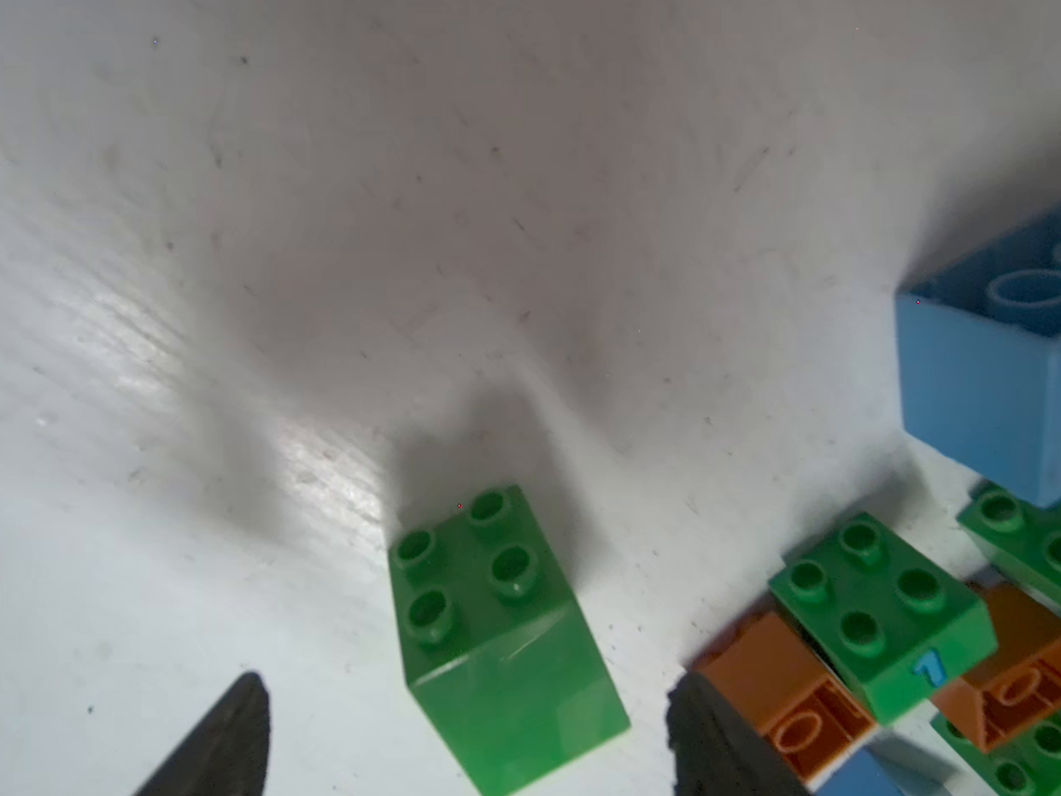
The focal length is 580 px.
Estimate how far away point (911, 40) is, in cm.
10.7
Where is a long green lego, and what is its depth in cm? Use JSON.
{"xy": [1052, 772], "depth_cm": 17.5}
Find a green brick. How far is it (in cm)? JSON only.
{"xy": [511, 687], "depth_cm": 10.2}
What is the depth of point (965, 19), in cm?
10.8
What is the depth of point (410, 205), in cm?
9.8
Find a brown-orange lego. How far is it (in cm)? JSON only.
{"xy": [768, 672], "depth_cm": 14.3}
